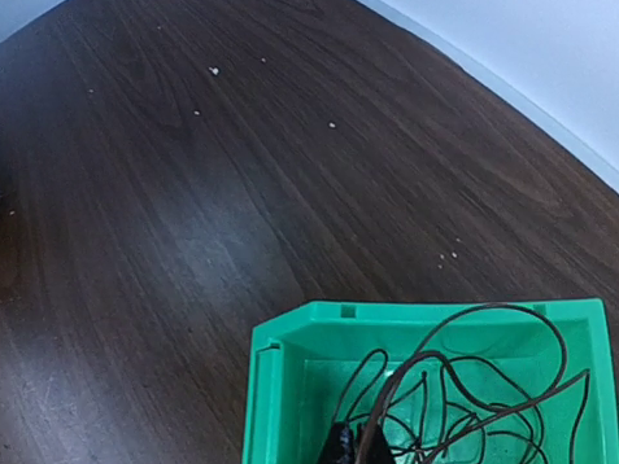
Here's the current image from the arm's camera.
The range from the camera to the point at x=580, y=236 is 0.275 m.
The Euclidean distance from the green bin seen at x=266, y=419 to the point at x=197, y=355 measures 0.082 m.
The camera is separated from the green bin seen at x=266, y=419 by 0.208 m.
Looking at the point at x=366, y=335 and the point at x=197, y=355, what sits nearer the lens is the point at x=366, y=335.
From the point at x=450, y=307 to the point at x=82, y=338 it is 0.251 m.
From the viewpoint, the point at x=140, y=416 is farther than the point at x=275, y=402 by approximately 0.045 m.
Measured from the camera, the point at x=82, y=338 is 0.285 m away.
